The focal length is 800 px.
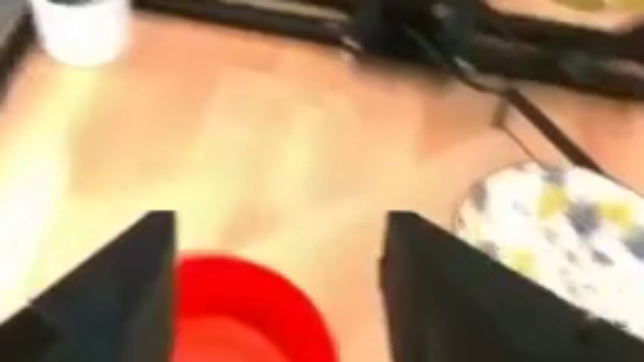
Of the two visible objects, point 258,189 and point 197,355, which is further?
point 258,189

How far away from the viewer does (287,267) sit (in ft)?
1.594

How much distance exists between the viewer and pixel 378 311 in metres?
0.480

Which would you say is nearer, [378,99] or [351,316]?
[351,316]

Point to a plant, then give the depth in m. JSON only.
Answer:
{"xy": [82, 8], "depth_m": 0.712}

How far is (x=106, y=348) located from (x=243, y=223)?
1.955 feet

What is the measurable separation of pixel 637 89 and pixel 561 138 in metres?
0.117

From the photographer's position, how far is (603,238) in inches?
18.44

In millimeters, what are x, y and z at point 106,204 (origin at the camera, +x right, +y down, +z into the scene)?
(-184, 20, 659)

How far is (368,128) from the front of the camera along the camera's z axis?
74.0 cm

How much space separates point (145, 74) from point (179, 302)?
15.31 inches

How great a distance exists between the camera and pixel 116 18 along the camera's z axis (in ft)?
2.459

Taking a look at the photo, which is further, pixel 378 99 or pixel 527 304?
pixel 378 99

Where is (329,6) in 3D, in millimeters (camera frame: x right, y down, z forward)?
(6, -185, 837)

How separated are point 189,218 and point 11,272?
0.151 meters

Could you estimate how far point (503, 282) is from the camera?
0.285 feet

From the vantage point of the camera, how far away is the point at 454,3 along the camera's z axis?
29.03 inches

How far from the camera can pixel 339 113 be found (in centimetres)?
74.9
